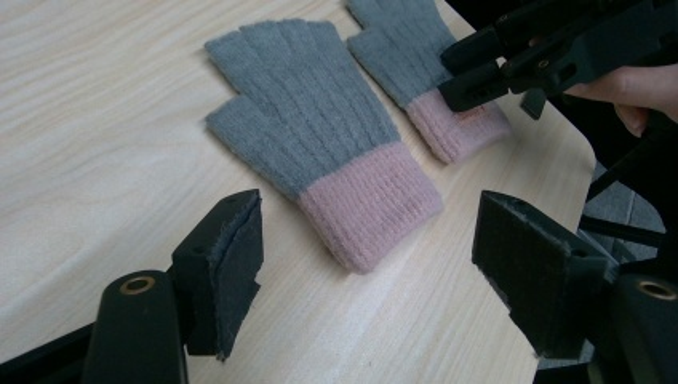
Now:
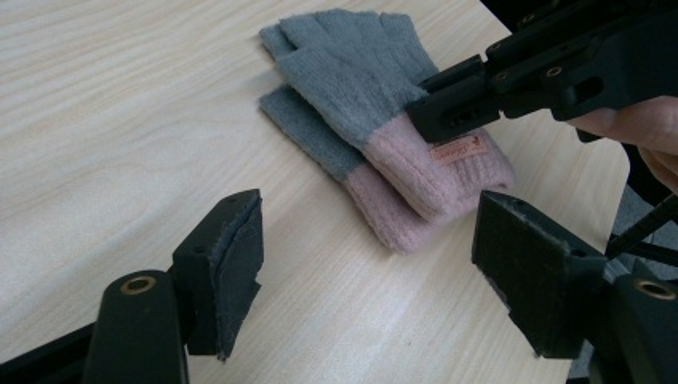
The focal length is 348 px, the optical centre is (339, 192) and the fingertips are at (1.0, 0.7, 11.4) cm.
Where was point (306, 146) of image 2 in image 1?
[256, 165]
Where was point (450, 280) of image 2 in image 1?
[411, 295]
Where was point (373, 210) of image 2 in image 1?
[327, 230]
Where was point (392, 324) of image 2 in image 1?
[351, 345]
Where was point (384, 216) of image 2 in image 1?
[338, 236]
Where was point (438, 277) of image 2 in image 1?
[399, 293]
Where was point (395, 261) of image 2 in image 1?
[353, 281]
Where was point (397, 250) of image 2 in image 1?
[353, 270]
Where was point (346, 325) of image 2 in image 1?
[302, 351]
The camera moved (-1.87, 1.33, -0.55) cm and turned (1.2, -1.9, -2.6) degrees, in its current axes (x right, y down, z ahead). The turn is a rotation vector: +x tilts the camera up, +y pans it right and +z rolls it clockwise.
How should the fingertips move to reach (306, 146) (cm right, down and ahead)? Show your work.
Match in image 1: (256, 165)
Lens distortion: small
Without the rotation = (256, 165) rotated by (-1.2, 1.9, 2.6) degrees = (269, 169)
Shift in x = 269 - 306 = -37 px
Pixels from centre = 269 - 339 = -70 px
Depth = (focal length × move right - pixels from centre × move ahead) / shift = (348 × (-1.87) - (-70) × (-0.55)) / (-37) = (-650.76 - 38.5) / (-37) = -689.26 / (-37) = 18.6 cm
Right of the camera = (x - centre x) × depth / focal length = (306 - 339) × 18.6 / 348 = -1.8 cm
Down from the camera = (y - centre y) × depth / focal length = (146 - 192) × 18.6 / 348 = -2.5 cm
From the fingertips = (right, down, depth) - fingertips = (-1.8, -2.5, 18.6) - (1.0, 0.7, 11.4) = (-2.8, -3.2, 7.2) cm
Between the fingers? no
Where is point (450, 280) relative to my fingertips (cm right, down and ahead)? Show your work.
Match in image 1: (411, 295)
Lens distortion: small
Without the rotation = (411, 295) rotated by (-1.2, 1.9, 2.6) degrees = (419, 307)
Shift in x = 419 - 450 = -31 px
Pixels from centre = 419 - 339 = 80 px
Depth = (focal length × move right - pixels from centre × move ahead) / shift = (348 × (-1.87) - 80 × (-0.55)) / (-31) = (-650.76 - (-44)) / (-31) = -606.76 / (-31) = 19.6 cm
Right of the camera = (x - centre x) × depth / focal length = (450 - 339) × 19.6 / 348 = 6.3 cm
Down from the camera = (y - centre y) × depth / focal length = (280 - 192) × 19.6 / 348 = 5.0 cm
From the fingertips = (right, down, depth) - fingertips = (6.3, 5.0, 19.6) - (1.0, 0.7, 11.4) = (5.3, 4.3, 8.2) cm
Between the fingers? no
